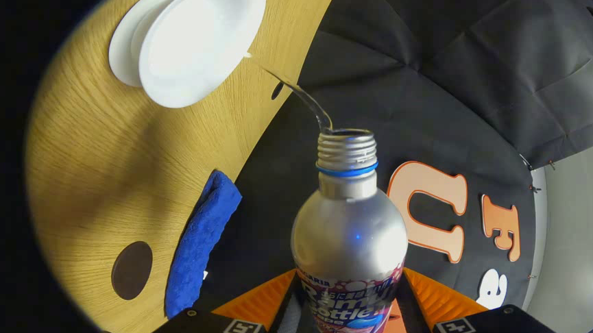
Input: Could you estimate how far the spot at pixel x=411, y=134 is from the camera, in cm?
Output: 60.1
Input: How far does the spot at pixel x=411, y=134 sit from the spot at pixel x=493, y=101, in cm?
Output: 45.6
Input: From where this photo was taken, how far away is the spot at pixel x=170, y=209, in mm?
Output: 209
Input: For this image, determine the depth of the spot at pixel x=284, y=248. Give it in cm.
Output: 43.4
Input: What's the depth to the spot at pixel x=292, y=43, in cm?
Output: 38.5
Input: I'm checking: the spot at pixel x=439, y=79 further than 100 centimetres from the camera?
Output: No
